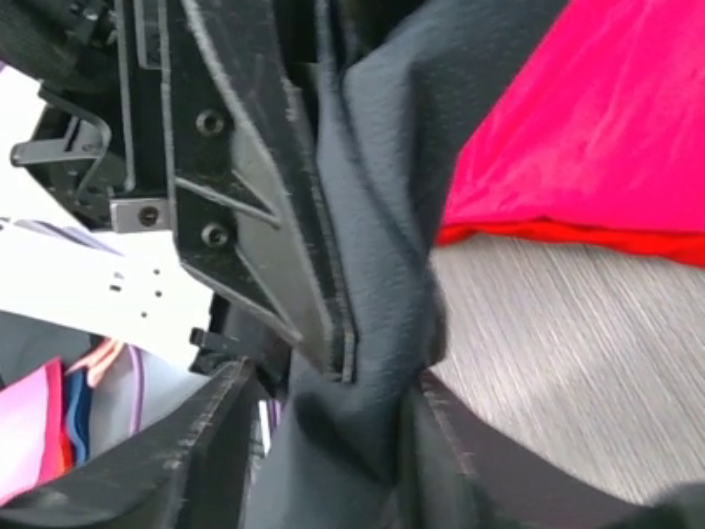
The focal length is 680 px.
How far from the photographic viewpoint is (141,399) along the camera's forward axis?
0.777m

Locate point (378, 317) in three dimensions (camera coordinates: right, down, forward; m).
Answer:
(0.005, 0.009, 0.120)

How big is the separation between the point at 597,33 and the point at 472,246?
193 millimetres

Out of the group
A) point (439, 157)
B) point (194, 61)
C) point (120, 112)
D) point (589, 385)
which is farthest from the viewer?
point (589, 385)

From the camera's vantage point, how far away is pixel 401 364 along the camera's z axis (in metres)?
0.121

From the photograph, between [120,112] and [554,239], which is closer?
[120,112]

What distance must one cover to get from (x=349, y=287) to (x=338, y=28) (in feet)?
0.146

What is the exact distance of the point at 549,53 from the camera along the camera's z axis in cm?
57.1

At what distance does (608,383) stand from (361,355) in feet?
1.151

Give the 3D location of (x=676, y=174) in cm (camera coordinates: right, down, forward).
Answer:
(20.5, -5.7, 43.8)

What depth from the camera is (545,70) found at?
0.565m

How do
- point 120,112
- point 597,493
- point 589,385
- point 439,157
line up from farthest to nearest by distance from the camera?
point 589,385 > point 120,112 > point 439,157 > point 597,493

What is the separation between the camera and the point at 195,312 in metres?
0.482

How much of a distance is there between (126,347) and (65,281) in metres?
0.413

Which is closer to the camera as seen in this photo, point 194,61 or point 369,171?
point 369,171

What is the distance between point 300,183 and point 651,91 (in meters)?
0.423

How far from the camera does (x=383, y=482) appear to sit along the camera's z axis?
13.5 cm

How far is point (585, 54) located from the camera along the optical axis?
1.791ft

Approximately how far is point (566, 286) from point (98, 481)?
1.461 feet

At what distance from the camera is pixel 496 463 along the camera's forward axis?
89mm

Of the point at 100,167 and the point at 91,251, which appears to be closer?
the point at 100,167

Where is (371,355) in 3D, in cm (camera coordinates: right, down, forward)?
(0.3, 1.7, 12.3)

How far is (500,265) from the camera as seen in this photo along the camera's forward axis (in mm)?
534
